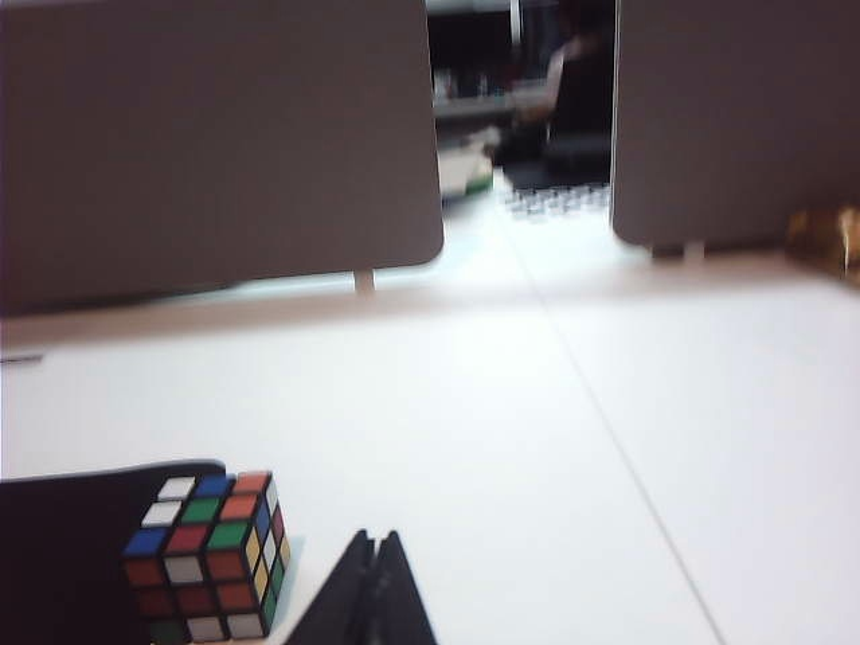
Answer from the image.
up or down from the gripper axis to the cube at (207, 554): Down
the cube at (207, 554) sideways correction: Left by 10 cm
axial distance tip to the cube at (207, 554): 12 cm
